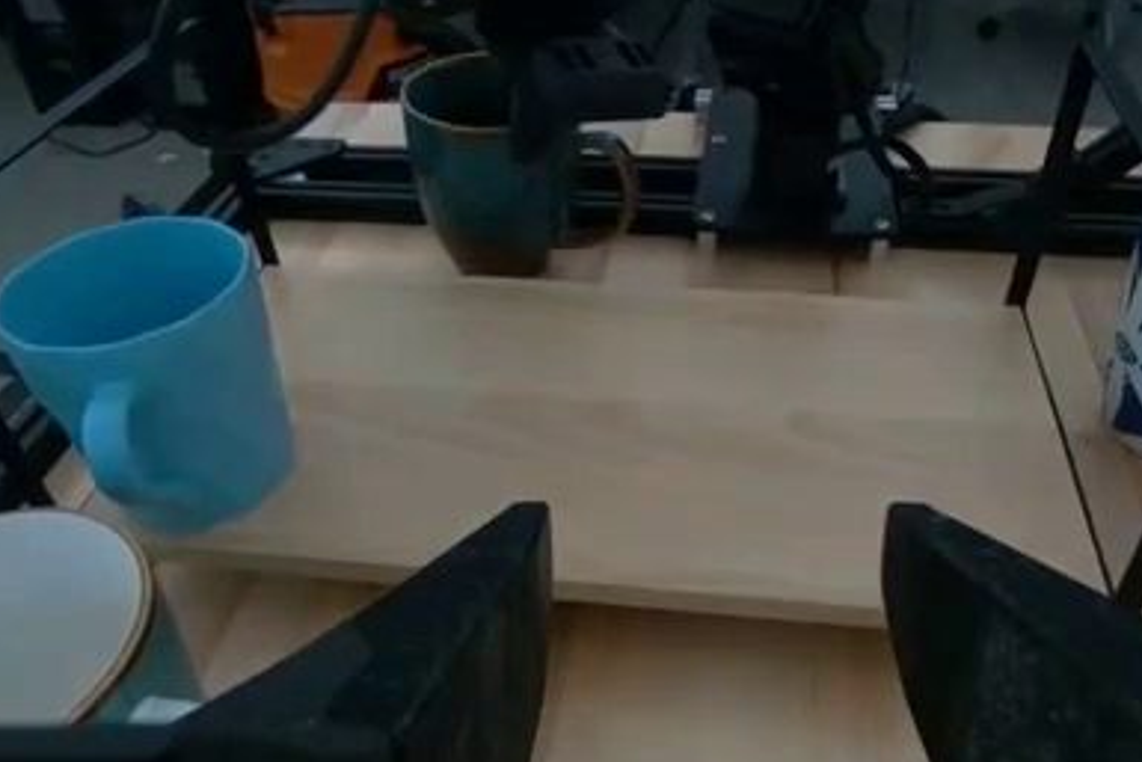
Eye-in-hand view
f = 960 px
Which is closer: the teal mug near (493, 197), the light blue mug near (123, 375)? The light blue mug is the nearer one.
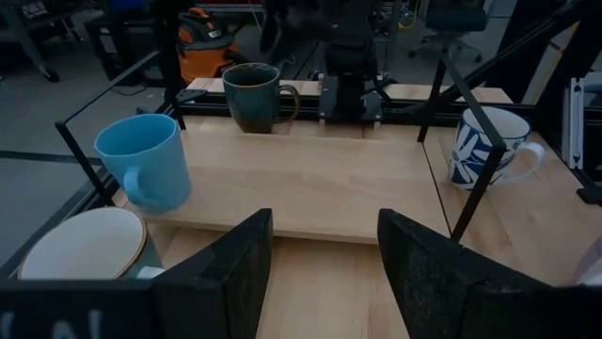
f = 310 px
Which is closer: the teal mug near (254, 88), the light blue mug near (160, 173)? The light blue mug is the nearer one.
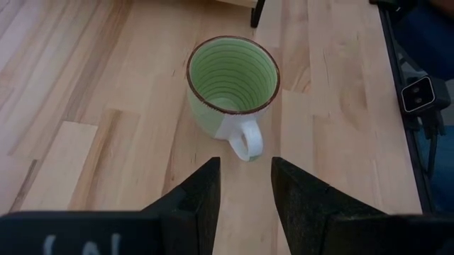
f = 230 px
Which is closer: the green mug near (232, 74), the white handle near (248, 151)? The white handle is the nearer one.
